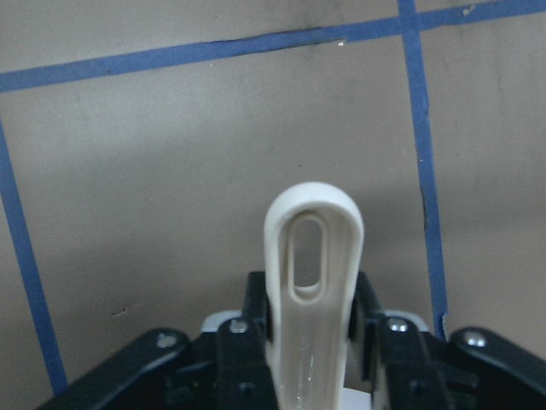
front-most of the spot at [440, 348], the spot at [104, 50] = The spot at [440, 348].
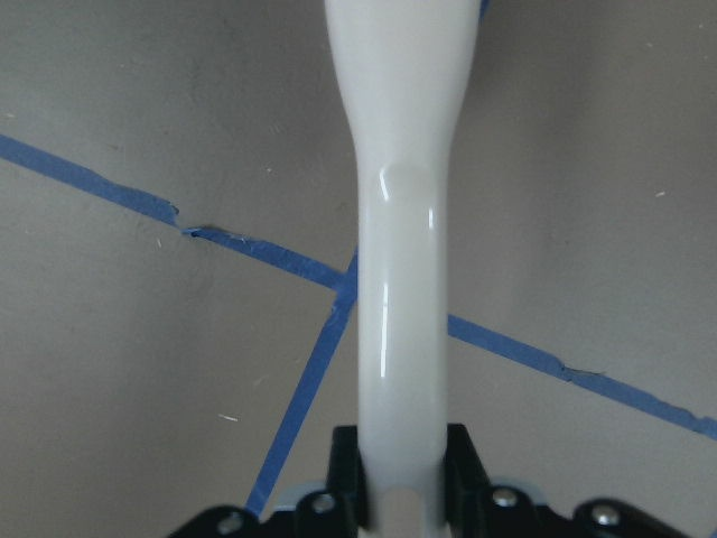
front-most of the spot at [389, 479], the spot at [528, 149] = The spot at [389, 479].
